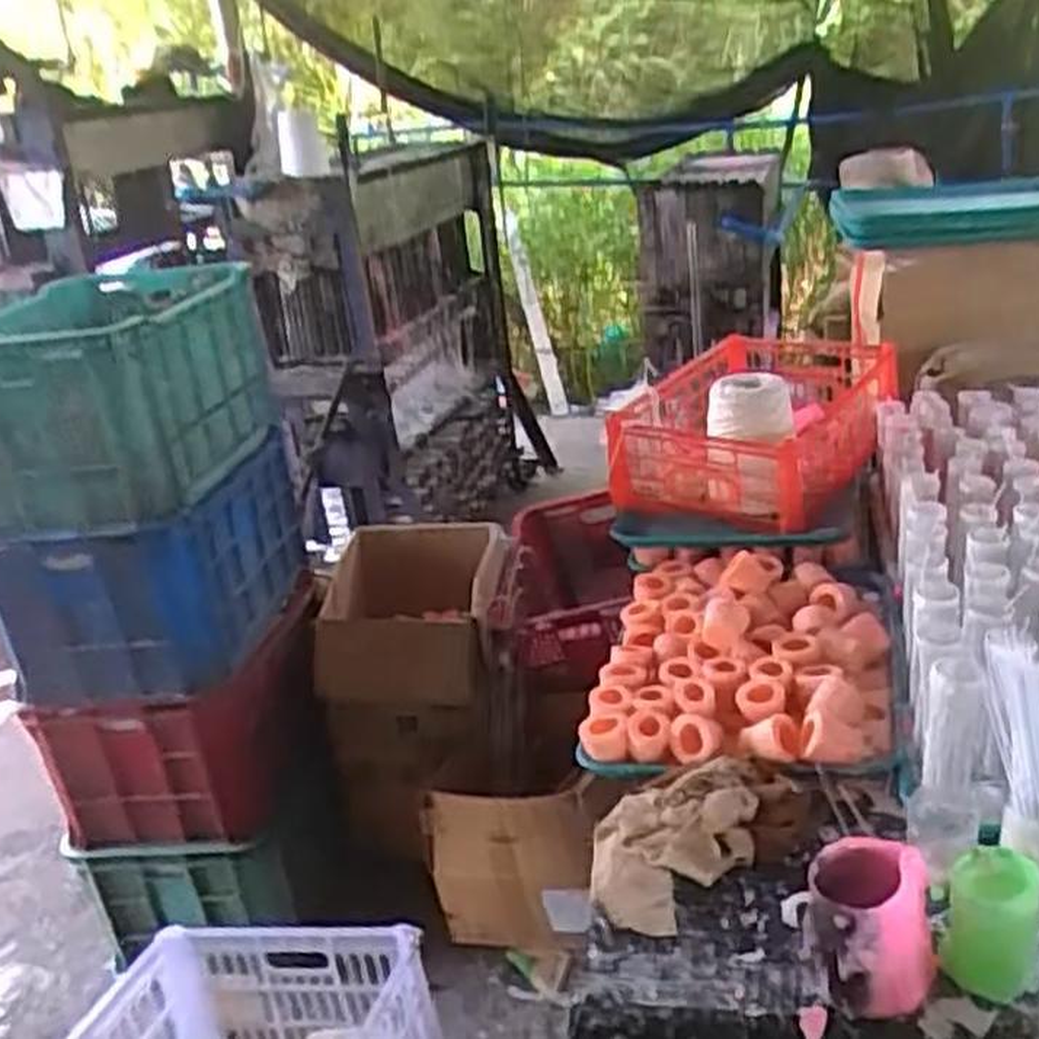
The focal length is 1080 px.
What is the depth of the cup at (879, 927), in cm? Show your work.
Edges: (871, 836), (871, 1020)
Actual size: about 14.4 cm
Size in pixels = 1020 - 836 = 184 px
Distance = focal length * actual size / size in pixels = 1080 * 14.4 / 184 = 84.5 cm
